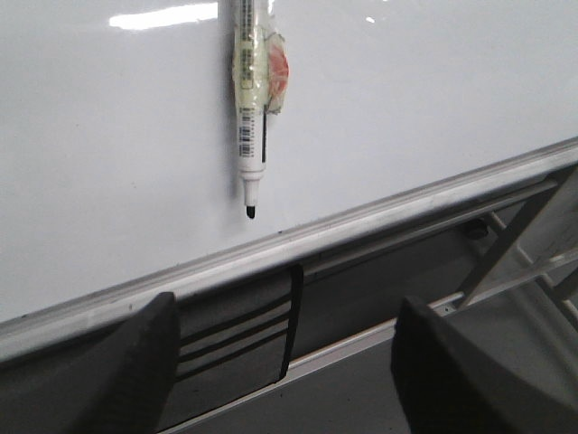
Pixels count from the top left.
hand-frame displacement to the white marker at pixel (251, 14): left: 1.5 cm, up: 7.9 cm, forward: 11.8 cm
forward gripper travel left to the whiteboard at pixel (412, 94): 17.5 cm
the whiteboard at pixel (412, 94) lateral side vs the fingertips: right
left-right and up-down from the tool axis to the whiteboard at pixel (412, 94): right: 7.6 cm, up: 3.7 cm
